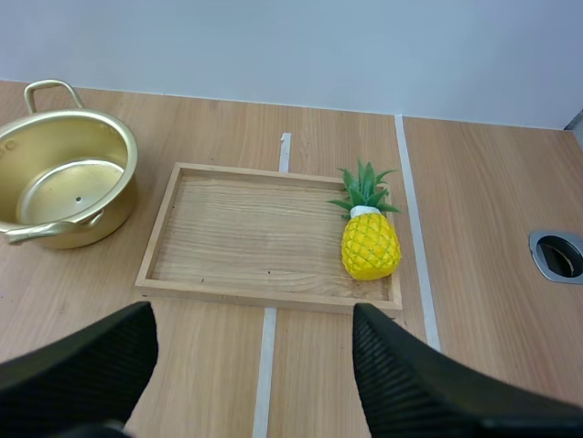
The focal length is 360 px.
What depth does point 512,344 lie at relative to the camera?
0.355 m

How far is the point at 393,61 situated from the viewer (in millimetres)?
463

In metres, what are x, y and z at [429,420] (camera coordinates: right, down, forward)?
(0.025, 0.036, 0.063)

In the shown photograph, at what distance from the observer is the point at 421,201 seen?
0.447 meters

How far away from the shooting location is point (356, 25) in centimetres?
42.7

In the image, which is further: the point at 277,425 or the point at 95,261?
the point at 95,261

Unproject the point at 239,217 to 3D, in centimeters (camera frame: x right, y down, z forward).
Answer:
(-6.0, -0.2, 40.8)

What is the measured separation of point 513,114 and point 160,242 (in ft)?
1.709

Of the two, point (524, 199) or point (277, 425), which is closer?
point (277, 425)

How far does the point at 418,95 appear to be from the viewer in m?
0.504

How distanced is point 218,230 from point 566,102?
1.692 feet

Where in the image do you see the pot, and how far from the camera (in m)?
(63, 190), 0.412 m

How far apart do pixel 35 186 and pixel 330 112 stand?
394 millimetres

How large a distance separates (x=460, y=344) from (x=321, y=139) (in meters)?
0.305

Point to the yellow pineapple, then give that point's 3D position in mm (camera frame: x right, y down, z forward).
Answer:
(370, 238), at (75, 19, 336)

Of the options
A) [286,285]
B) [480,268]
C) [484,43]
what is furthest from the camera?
[484,43]

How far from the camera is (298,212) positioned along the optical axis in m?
0.417

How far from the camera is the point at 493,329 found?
14.26 inches

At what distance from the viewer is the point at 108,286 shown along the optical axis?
1.195ft
